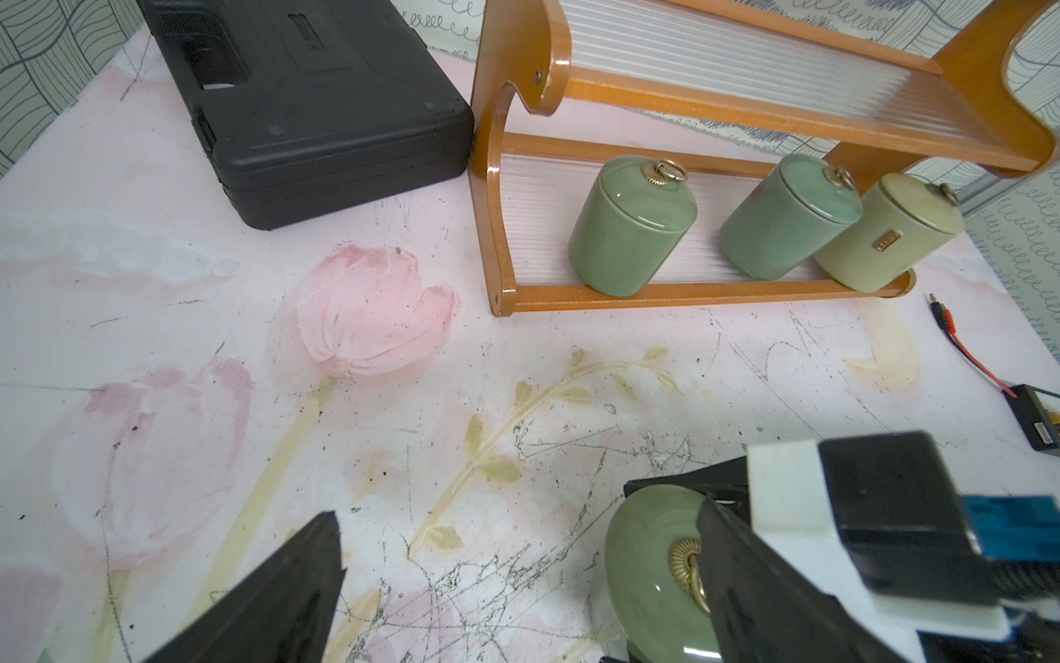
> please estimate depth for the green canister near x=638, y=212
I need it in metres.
0.244 metres.
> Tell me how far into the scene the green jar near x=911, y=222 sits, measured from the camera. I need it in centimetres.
34.0 centimetres.
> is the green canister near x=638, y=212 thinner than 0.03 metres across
No.
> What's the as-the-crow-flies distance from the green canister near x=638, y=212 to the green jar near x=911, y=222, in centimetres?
29.6 centimetres.
